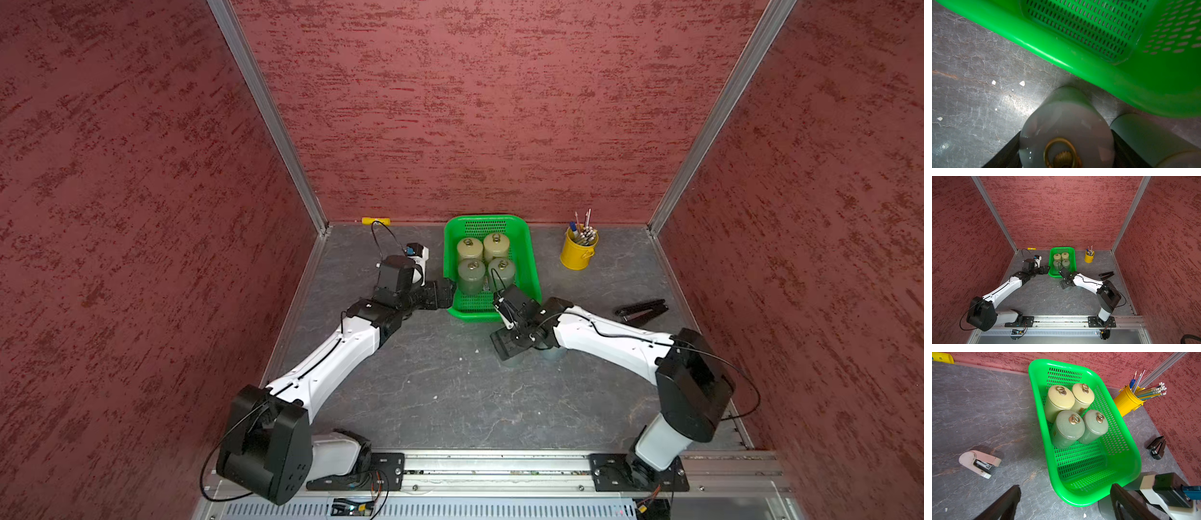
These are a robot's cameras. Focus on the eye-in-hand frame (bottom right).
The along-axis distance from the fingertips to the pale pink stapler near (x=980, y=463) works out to 0.093 m.
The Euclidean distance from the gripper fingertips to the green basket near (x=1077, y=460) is 0.214 m.
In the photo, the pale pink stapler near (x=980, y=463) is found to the left of the gripper.
